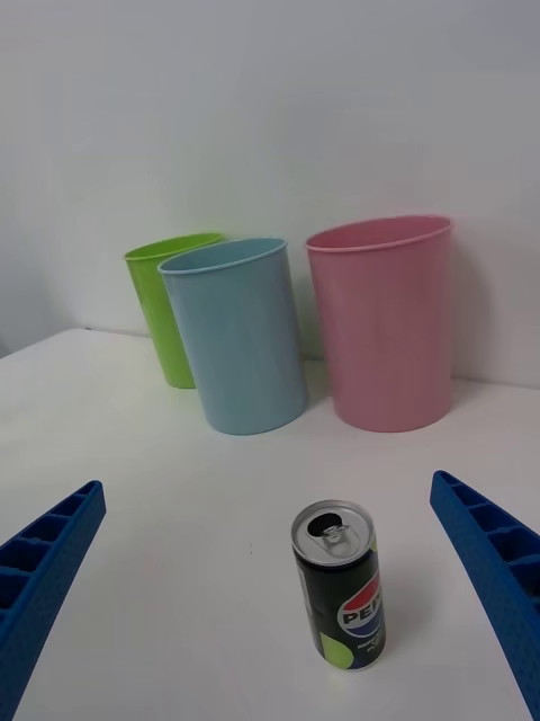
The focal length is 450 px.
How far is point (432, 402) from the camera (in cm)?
50.7
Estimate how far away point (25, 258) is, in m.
1.188
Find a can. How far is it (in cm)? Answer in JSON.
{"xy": [340, 587], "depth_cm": 26.0}
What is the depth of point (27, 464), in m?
0.604
